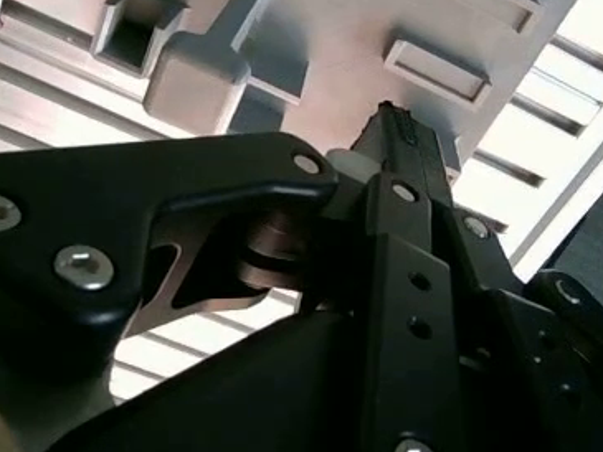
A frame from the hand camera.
### Depth reading at the point at (x=453, y=261)? Round it. Tell me briefly.
Estimated at 5 inches.

### The point at (x=114, y=271) is how far from the camera? Round it. Tell me briefly.
Estimated at 3 inches.

### closest to cam between the point at (x=270, y=149) and the point at (x=536, y=337)? Answer in a sentence.
That's the point at (x=536, y=337).

### Say the depth of the point at (x=450, y=254). Round it. Answer in a sentence.
I'd estimate 5 inches.

